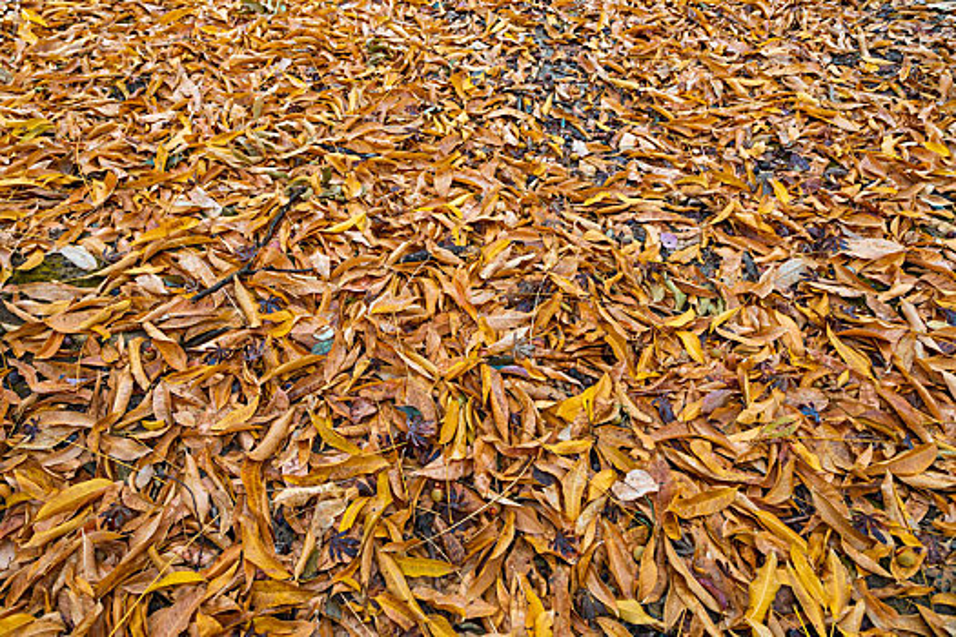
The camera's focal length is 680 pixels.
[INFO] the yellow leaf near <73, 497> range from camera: 0.822 m
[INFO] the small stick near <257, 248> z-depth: 1.059 m
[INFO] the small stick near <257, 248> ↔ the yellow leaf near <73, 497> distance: 0.428 m
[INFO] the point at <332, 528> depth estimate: 0.822 m
